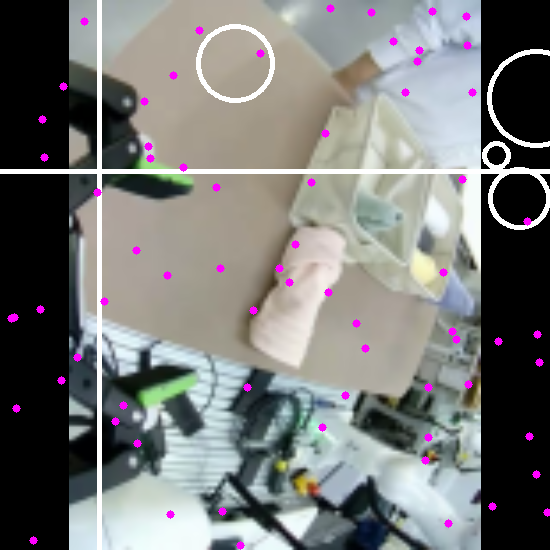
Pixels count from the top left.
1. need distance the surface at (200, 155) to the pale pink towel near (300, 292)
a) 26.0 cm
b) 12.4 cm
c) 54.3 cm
a) 26.0 cm
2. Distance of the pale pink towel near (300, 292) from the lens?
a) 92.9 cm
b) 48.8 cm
b) 48.8 cm
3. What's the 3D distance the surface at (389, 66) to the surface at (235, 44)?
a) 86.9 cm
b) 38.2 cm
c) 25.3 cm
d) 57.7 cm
b) 38.2 cm
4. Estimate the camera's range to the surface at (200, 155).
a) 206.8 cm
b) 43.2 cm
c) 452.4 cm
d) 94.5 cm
b) 43.2 cm
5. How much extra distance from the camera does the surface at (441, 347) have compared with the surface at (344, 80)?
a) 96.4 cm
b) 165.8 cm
b) 165.8 cm
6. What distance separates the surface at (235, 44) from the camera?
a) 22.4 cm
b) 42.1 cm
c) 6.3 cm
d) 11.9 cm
b) 42.1 cm
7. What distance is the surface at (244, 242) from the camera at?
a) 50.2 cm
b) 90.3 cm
a) 50.2 cm
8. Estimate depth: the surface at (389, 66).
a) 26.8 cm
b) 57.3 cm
b) 57.3 cm
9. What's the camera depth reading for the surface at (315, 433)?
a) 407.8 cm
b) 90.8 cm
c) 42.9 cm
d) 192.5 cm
b) 90.8 cm
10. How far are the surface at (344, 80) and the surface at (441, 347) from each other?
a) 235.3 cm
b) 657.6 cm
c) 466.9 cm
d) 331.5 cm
a) 235.3 cm
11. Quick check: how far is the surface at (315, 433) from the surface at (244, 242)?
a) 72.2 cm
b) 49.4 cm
a) 72.2 cm
